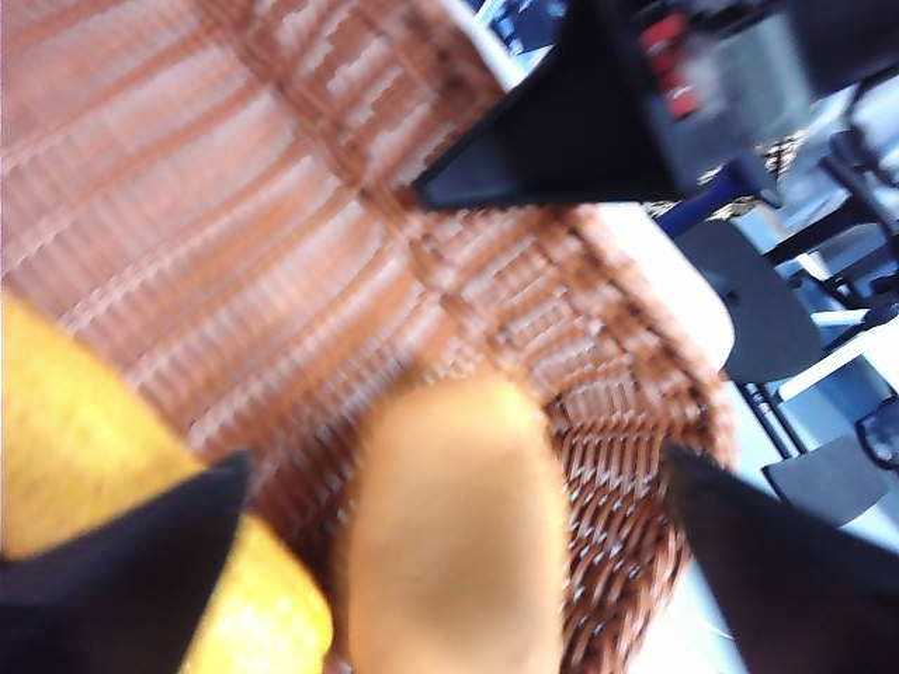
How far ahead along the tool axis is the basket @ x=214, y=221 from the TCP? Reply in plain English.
10.7 cm along the approach axis.

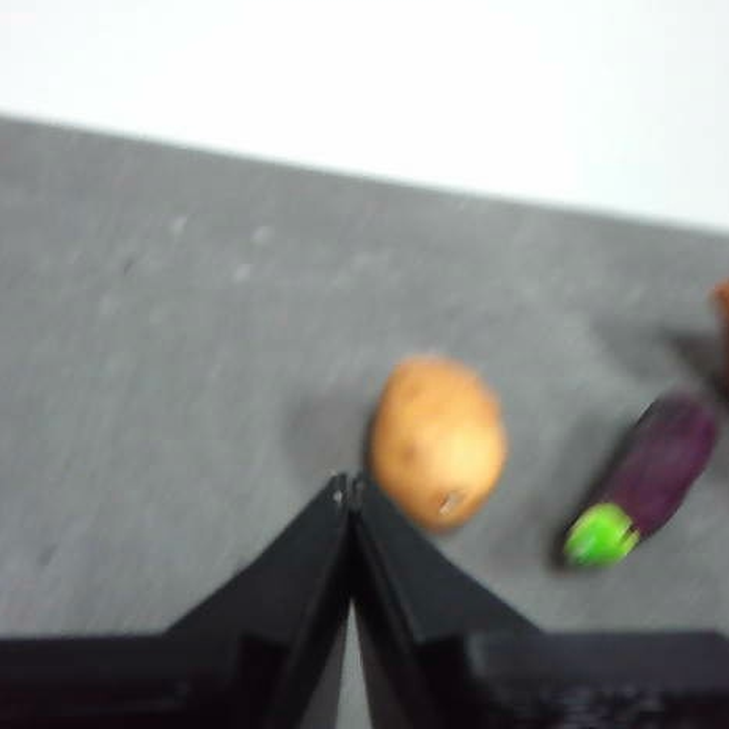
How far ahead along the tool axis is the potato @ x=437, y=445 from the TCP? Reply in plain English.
16.5 cm along the approach axis.

